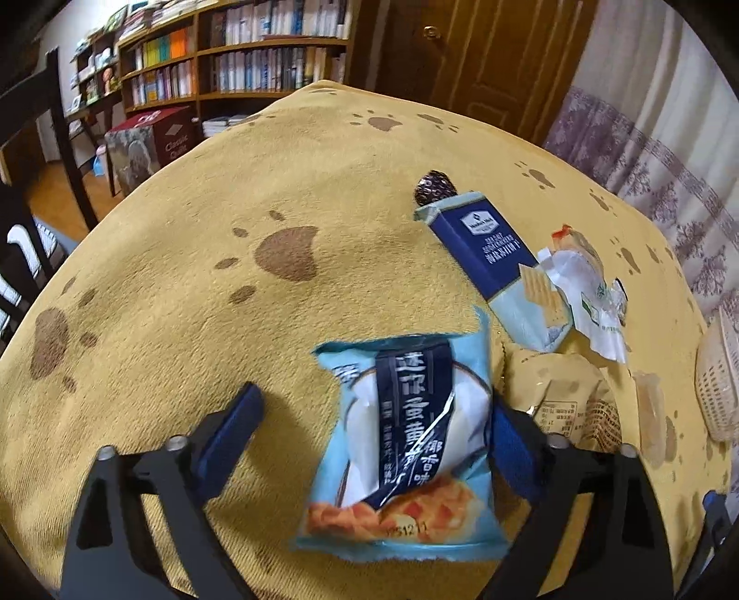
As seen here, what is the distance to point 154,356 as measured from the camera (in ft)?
0.343

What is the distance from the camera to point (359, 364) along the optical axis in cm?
9.4

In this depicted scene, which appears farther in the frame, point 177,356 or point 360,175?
point 360,175

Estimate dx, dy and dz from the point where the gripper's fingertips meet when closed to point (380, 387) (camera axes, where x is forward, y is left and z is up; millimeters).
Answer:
(-42, -4, 8)

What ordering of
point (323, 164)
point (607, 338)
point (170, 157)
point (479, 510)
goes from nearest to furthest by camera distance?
point (479, 510) → point (607, 338) → point (323, 164) → point (170, 157)

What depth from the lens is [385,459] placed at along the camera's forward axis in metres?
0.082

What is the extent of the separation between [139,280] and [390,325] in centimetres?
14.4

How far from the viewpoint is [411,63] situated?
2.925ft

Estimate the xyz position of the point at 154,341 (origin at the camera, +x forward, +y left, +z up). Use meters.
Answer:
(0.108, 0.102, -0.018)

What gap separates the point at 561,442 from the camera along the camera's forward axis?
6.5 centimetres

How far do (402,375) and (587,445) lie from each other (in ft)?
0.323

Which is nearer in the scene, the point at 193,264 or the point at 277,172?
the point at 193,264

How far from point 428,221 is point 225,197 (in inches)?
5.48

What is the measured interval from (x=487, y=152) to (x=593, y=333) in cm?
28.7

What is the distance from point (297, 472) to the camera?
0.099m

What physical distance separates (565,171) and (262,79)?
50.87 inches

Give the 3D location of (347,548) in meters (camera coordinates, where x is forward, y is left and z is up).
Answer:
(0.068, 0.007, -0.081)

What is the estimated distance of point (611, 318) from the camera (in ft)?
0.442

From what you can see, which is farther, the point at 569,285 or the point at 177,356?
the point at 569,285

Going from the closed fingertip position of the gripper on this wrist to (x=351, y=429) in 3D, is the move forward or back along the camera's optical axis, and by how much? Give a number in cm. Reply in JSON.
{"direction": "back", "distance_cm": 4.4}

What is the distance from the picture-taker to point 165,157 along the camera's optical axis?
39.54 inches

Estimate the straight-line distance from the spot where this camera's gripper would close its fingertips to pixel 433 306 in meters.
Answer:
0.057

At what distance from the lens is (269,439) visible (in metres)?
0.103

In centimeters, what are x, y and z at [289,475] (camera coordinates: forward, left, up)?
(9.7, 3.1, -6.9)

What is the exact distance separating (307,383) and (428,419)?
0.057 meters

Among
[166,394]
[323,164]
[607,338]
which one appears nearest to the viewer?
[166,394]

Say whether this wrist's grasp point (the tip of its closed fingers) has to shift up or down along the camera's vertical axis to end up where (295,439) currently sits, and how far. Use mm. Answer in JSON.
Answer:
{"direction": "down", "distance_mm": 21}
